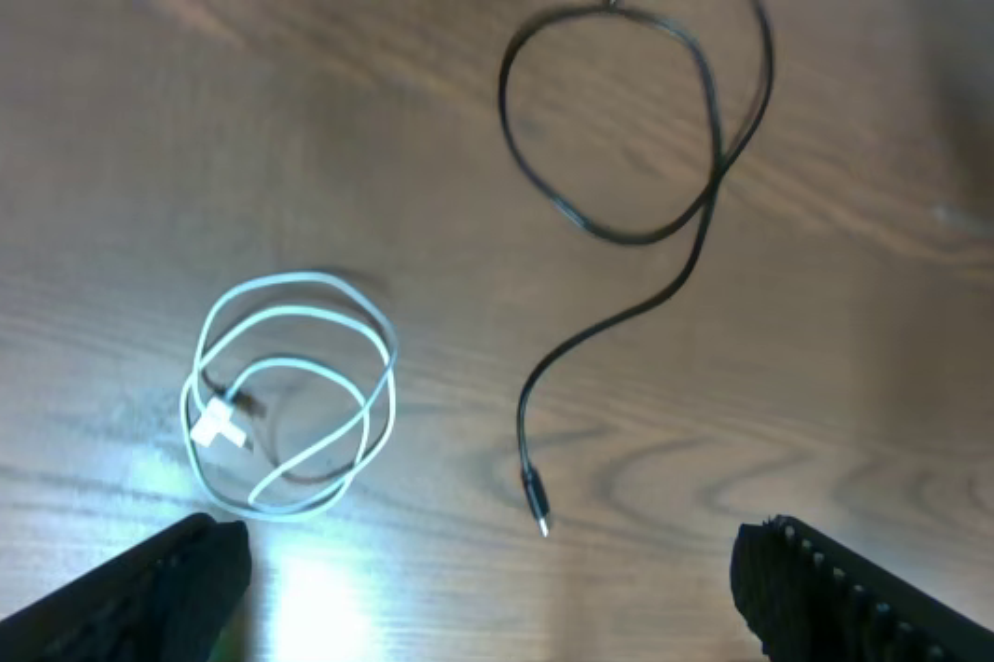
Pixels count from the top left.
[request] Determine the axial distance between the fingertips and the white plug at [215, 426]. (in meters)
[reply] 0.215 meters
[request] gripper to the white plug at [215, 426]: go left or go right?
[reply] left
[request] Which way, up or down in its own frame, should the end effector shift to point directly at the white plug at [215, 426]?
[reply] down
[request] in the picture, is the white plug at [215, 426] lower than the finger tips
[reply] no
